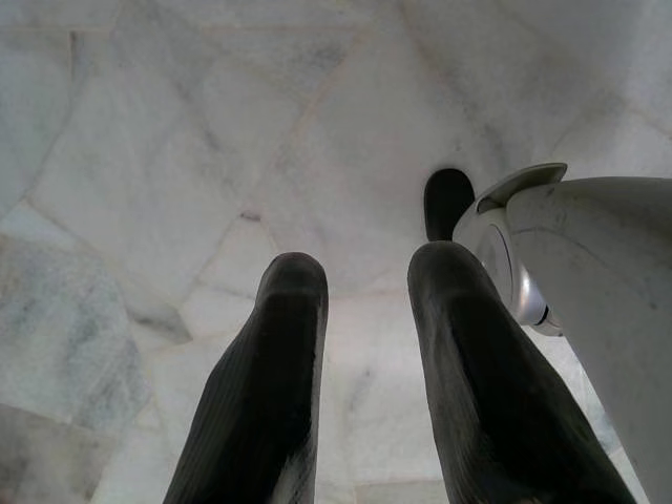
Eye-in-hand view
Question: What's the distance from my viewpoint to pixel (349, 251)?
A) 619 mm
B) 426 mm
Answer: A

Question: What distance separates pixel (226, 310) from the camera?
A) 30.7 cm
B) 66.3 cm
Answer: B

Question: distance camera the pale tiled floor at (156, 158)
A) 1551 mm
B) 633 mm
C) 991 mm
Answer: B

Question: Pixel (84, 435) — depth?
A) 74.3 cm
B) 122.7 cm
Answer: A

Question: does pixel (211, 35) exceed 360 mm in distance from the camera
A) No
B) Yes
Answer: B

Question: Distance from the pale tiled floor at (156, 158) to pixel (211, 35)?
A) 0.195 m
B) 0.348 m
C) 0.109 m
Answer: A

